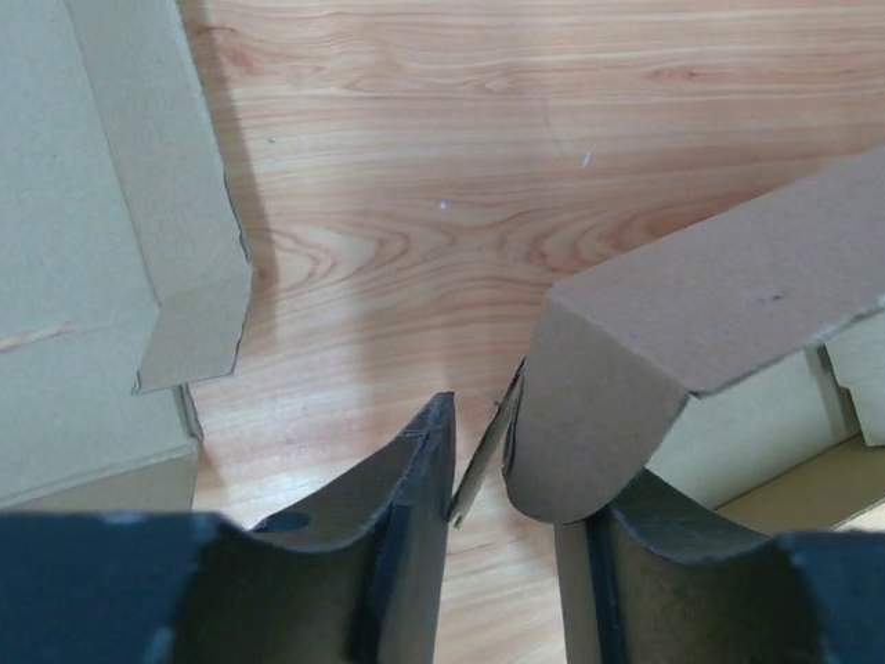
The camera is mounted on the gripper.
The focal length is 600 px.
Should the end effector go left or right so it's aligned with the cardboard box at <83, 270>?

left

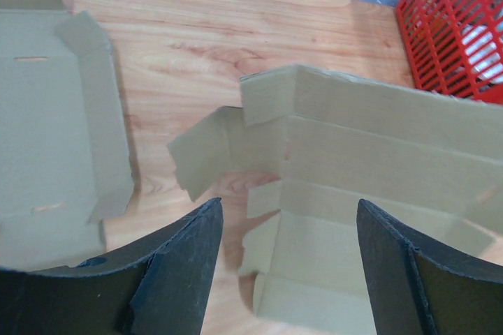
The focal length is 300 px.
Should the end effector go left or right so it's aligned with the cardboard at <63, 185>?

left

